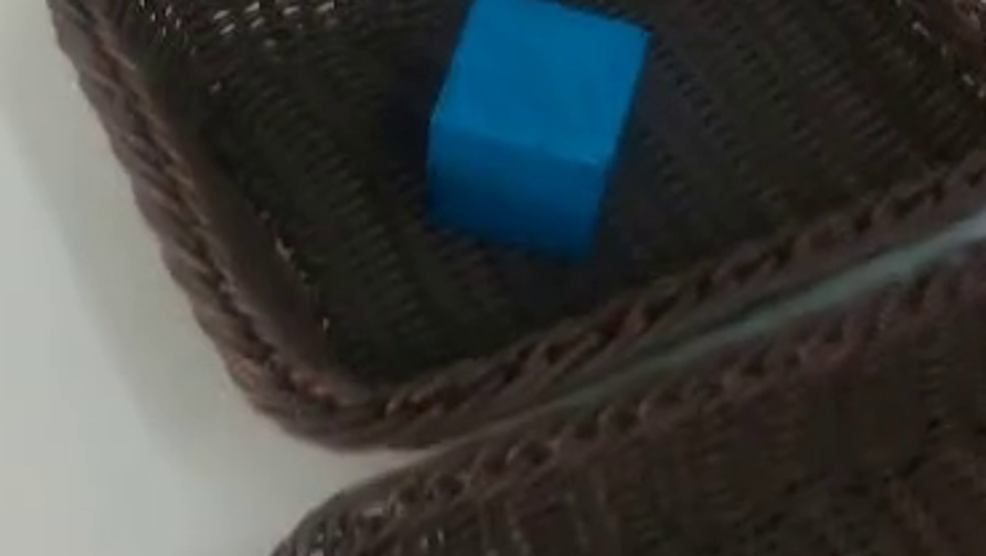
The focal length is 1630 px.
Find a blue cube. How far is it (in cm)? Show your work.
Pixel: (535, 100)
Opposite edges: (497, 239), (561, 7)
Size in pixels = √((561 − 497)² + (239 − 7)²) = 241 px
Real size ≈ 6.8 cm
Distance from the camera = focal length × real size ÷ size in pixels = 1630 × 6.8 ÷ 241 = 46.0 cm
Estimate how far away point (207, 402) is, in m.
0.466
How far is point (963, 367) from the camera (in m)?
0.442
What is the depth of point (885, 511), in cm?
44.8
